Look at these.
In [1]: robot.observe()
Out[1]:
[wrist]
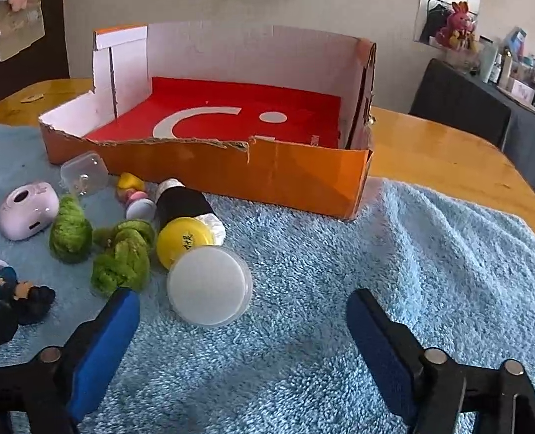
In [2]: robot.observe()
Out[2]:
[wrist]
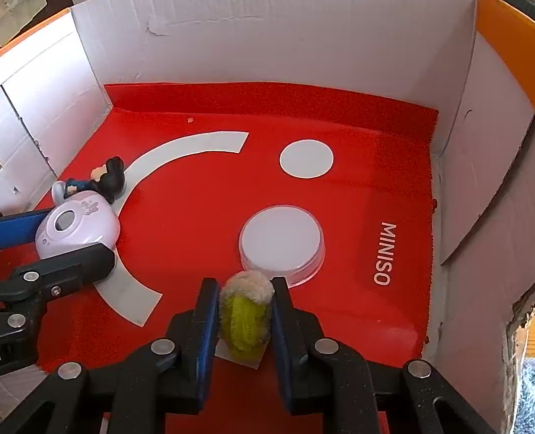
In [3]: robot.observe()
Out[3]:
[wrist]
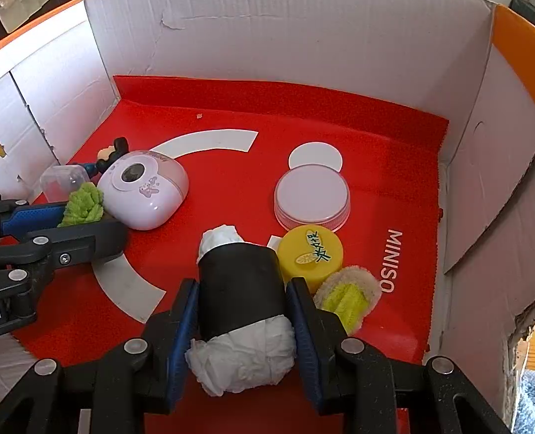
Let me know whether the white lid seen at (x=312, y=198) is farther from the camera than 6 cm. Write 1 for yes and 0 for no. 1
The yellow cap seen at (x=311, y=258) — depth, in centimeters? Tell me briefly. Looks like 12.8 cm.
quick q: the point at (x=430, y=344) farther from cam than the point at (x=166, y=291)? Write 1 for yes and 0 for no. 0
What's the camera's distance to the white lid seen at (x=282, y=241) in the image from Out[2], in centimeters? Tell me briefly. Estimated at 13.6 cm.
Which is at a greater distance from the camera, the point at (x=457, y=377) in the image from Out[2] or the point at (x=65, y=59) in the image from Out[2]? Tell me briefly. The point at (x=65, y=59) in the image from Out[2], it's more distant.
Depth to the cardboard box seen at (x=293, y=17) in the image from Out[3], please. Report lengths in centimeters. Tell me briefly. The cardboard box seen at (x=293, y=17) in the image from Out[3] sits about 14.8 cm away.
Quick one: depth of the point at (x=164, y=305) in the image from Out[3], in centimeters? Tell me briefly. 12.9 cm or so.
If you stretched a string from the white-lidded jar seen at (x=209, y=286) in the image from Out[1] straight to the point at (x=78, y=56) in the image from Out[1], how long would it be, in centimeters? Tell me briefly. About 178.9 cm, straight-line.
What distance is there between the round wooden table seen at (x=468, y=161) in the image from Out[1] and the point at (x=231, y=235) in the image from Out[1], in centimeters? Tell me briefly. It's about 33.9 cm.
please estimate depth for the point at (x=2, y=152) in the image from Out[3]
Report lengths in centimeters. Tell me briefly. Depth: 14.5 cm.
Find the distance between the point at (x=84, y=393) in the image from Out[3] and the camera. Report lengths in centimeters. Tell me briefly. I'd say 5.9 cm.
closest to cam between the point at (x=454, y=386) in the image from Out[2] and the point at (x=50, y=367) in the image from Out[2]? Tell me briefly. Looks like the point at (x=454, y=386) in the image from Out[2].
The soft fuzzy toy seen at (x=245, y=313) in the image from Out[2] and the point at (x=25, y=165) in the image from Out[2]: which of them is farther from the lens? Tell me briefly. That's the point at (x=25, y=165) in the image from Out[2].
